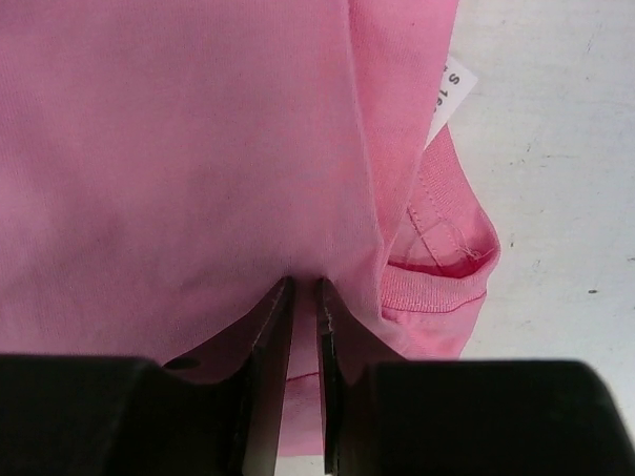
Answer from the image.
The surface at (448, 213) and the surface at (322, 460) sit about 0.130m from each other.
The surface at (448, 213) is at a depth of 0.144m.
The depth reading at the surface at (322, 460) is 0.191m.
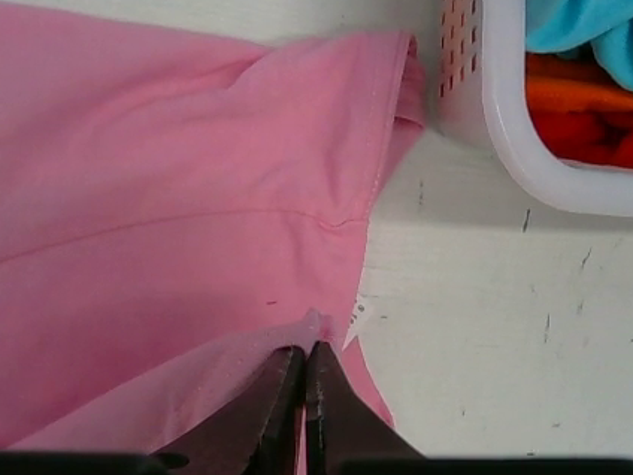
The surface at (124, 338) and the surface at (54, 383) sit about 0.032m from each other.
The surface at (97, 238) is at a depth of 0.240m.
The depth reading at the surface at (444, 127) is 0.279m.
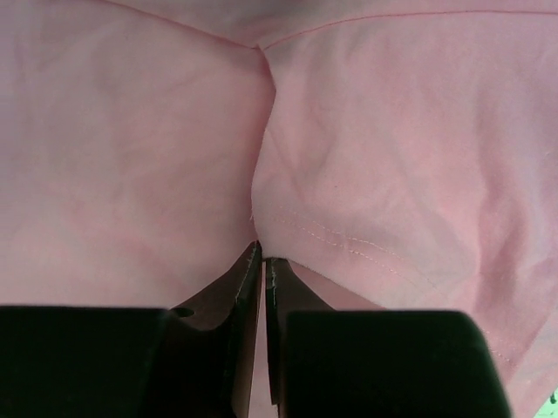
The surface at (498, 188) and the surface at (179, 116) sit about 0.169m from each other.
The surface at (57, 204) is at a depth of 0.178m.
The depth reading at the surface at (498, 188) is 0.176m.
